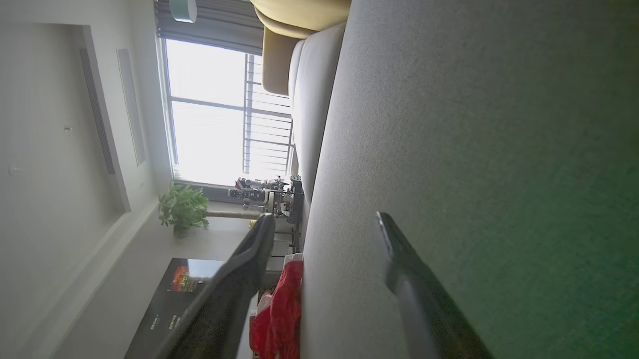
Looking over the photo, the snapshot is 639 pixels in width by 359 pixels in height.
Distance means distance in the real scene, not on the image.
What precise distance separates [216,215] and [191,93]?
1.724 m

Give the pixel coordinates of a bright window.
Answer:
[209, 110]

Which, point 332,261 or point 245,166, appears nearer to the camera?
point 332,261

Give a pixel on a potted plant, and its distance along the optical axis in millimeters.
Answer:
(182,207), 3359 millimeters

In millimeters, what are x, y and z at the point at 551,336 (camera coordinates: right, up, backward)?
(86, -59, -88)

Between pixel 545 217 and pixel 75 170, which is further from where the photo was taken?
pixel 75 170

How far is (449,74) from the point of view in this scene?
0.138m

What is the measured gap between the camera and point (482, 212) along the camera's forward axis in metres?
0.118

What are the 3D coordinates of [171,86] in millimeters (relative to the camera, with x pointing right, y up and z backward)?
(-1988, 1235, -3260)

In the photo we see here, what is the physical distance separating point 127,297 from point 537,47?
10.901 feet

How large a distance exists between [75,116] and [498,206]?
2880mm

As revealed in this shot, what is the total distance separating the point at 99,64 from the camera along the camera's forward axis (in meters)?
2.064

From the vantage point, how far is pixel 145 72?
275.8 cm

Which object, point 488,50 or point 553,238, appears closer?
point 553,238

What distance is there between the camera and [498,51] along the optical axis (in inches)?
4.26

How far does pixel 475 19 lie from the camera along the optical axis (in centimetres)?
11.9

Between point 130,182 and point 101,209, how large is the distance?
1.409 feet

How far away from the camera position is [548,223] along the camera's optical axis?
91 mm

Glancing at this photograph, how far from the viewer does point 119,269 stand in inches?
103.28
